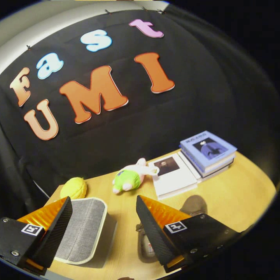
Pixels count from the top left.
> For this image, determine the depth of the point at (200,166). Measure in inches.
17.1 in
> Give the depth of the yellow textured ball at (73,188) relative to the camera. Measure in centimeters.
52.7 cm
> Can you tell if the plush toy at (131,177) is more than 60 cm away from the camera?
No
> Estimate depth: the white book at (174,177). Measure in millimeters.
494 mm
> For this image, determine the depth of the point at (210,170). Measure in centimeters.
41.0 cm
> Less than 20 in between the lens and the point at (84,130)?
No
